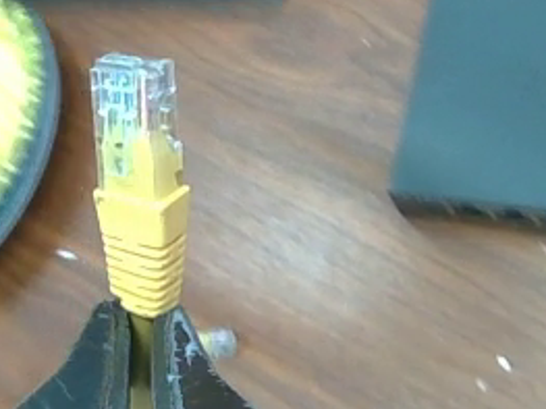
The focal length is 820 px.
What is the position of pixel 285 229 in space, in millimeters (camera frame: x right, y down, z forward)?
(4, 11, 350)

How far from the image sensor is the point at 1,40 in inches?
16.01

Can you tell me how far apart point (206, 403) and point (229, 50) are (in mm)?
313

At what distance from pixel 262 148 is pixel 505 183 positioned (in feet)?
0.361

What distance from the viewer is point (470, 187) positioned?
0.305 meters

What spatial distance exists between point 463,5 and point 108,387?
26.8 cm

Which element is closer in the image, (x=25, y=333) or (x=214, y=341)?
(x=214, y=341)

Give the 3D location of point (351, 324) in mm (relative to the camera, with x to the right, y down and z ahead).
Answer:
(30, 47, 326)

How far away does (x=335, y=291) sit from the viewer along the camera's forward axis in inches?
13.12

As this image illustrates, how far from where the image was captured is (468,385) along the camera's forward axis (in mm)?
305

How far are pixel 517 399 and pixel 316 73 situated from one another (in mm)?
161

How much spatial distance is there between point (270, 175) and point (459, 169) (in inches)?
3.41

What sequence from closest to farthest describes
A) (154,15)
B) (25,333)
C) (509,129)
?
(509,129), (25,333), (154,15)

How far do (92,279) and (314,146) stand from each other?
0.118 m

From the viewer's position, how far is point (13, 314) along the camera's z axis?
38.2 centimetres

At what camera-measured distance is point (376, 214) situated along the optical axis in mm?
339

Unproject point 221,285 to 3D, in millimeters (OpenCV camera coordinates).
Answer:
(-23, 35, 351)

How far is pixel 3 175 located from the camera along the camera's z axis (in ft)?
1.206

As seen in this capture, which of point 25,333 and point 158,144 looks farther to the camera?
point 25,333

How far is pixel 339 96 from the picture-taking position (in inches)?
14.33

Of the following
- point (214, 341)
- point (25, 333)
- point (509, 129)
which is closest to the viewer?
point (509, 129)

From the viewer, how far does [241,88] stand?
0.383m

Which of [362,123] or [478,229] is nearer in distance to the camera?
[478,229]
